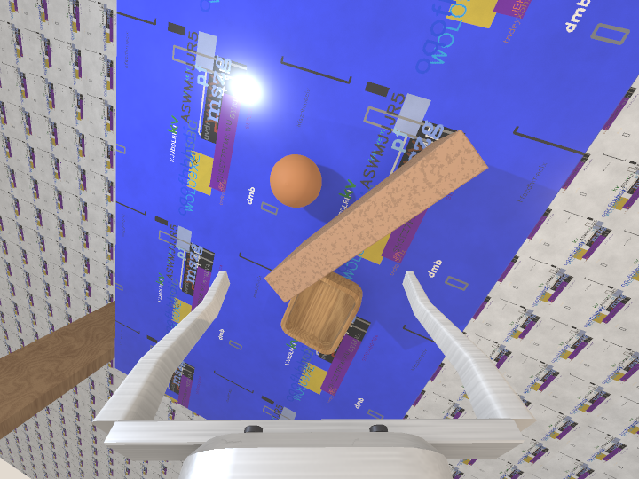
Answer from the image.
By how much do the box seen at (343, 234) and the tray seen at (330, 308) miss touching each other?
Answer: Approx. 1.0 cm
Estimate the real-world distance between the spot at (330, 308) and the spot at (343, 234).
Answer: Approx. 20.5 cm
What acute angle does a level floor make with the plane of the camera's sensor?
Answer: Approx. 23 deg
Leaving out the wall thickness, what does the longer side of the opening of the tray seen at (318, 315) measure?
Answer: Approx. 11.2 cm
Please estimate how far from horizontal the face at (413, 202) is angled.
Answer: Approx. 0 deg
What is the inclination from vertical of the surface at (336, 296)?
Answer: Approx. 90 deg
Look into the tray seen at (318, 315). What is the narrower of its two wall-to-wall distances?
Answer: Approx. 8.3 cm
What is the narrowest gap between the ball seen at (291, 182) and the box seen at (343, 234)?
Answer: Approx. 3.5 cm
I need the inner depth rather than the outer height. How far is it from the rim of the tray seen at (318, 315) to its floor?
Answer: Approx. 2.1 cm
